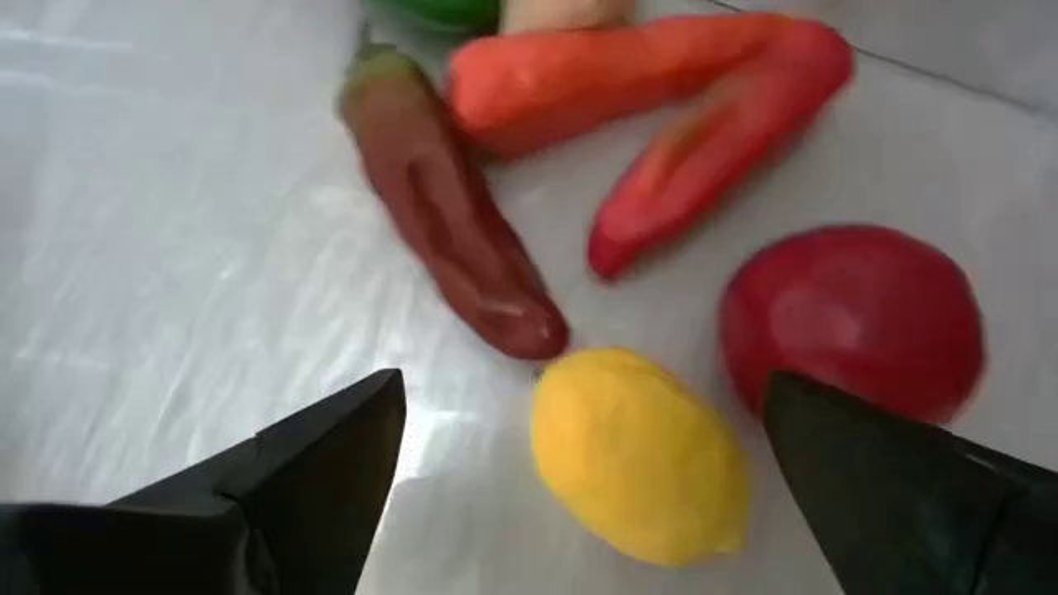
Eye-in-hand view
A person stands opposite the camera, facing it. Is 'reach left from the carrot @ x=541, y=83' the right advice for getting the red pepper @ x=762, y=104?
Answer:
Yes.
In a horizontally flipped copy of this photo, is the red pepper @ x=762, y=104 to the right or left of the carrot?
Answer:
Left.
